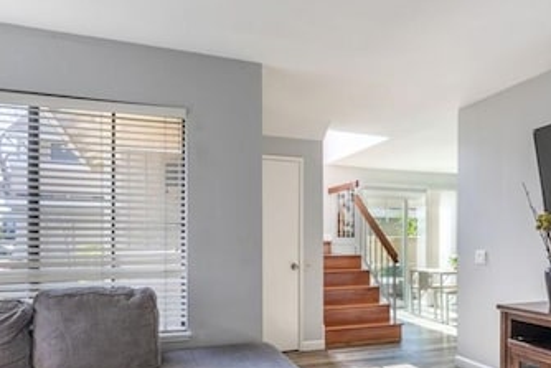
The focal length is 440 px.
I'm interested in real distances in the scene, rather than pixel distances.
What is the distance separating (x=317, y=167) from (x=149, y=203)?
2347 mm

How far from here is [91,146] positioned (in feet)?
9.69

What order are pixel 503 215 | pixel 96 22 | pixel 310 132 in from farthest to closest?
pixel 310 132 > pixel 503 215 > pixel 96 22

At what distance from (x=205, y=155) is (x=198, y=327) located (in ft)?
3.87

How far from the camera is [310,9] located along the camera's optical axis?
2515mm

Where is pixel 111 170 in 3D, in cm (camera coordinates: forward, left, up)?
(299, 105, 6)

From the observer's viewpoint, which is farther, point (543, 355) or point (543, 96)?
point (543, 96)

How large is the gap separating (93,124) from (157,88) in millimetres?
473

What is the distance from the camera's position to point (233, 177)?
3145mm

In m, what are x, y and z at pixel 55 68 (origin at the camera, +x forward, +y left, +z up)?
(2.93, 1.33, 0.68)

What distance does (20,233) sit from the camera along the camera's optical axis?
109 inches

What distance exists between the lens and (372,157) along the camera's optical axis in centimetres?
681

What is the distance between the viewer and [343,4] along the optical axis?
2438 mm

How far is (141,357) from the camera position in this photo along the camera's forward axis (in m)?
2.40

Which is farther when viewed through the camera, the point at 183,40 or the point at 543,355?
the point at 183,40

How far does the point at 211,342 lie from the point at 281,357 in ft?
2.08

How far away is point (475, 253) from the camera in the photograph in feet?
12.2

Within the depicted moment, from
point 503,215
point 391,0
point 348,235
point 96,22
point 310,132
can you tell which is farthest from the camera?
point 348,235

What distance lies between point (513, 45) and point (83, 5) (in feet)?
8.40

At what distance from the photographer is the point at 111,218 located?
2.94 meters

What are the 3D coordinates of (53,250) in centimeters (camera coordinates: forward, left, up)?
(280, 136, -43)

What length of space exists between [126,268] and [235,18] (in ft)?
5.51

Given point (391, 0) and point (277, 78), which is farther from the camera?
point (277, 78)
